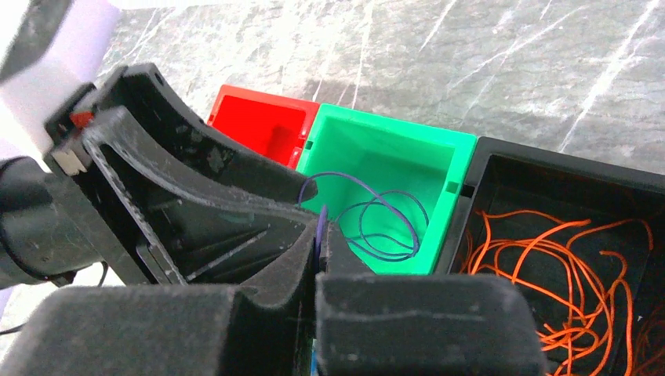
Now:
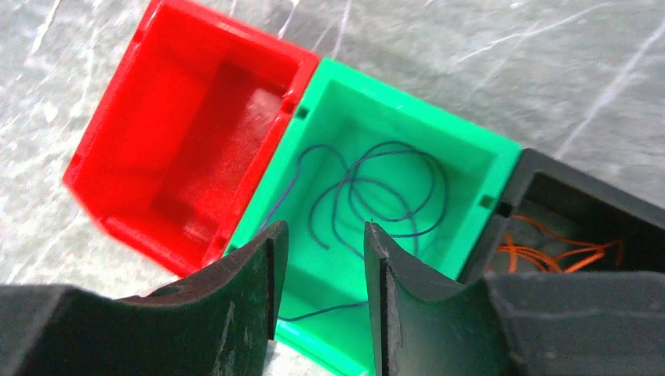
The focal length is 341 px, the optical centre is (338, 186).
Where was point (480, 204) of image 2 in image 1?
[447, 190]
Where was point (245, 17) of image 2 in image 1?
[289, 93]
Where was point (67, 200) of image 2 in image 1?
hidden
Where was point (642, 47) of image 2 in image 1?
[630, 33]
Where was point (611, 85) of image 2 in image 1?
[604, 74]
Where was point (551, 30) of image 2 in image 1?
[533, 42]
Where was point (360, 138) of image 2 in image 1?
[376, 165]
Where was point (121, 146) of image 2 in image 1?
hidden
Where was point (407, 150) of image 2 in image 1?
[415, 167]
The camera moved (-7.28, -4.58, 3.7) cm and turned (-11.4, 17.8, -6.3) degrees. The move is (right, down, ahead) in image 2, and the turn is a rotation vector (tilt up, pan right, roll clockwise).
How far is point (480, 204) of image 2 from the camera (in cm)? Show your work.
Same point in image 1: (447, 190)
Lens distortion: small
With the camera's turn undone = (447, 190) rotated by (11.4, -17.8, 6.3) degrees = (341, 128)
Parallax in x = 341 − 480 = -139 px
Pixels from centre = 341 − 338 = 3 px
Depth = (focal length × move right − pixels from centre × move ahead) ÷ parallax = (341 × (-7.28) − 3 × 3.7) ÷ (-139) = (-2482.48 − 11.1) ÷ (-139) = -2493.58 ÷ (-139) = 17.9 cm
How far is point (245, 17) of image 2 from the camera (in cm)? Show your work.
Same point in image 1: (289, 93)
Lens distortion: small
With the camera's turn undone = (289, 93) rotated by (11.4, -17.8, 6.3) degrees = (179, -12)
Parallax in x = 179 − 245 = -66 px
Pixels from centre = 179 − 338 = -159 px
Depth = (focal length × move right − pixels from centre × move ahead) ÷ parallax = (341 × (-7.28) − (-159) × 3.7) ÷ (-66) = (-2482.48 − (-588.3)) ÷ (-66) = -1894.18 ÷ (-66) = 28.7 cm
